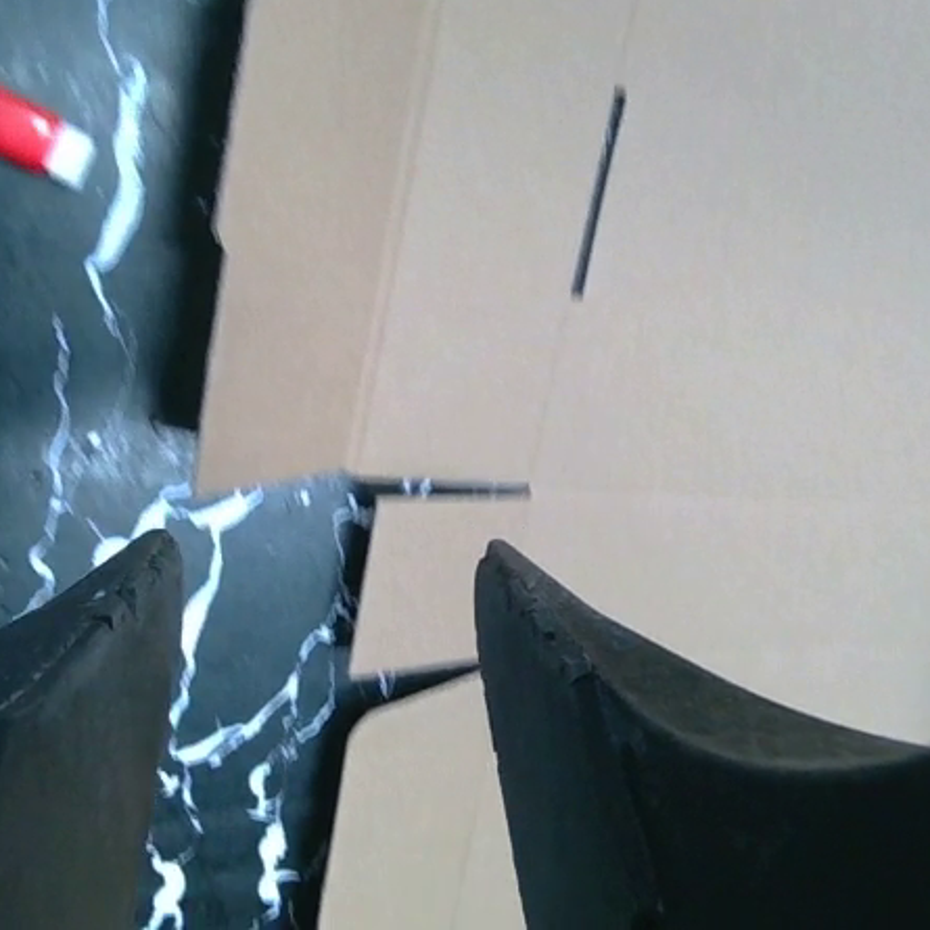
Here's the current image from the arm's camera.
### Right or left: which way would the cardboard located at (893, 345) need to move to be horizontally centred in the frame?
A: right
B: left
B

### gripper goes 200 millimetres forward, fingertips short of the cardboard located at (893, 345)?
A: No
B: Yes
A

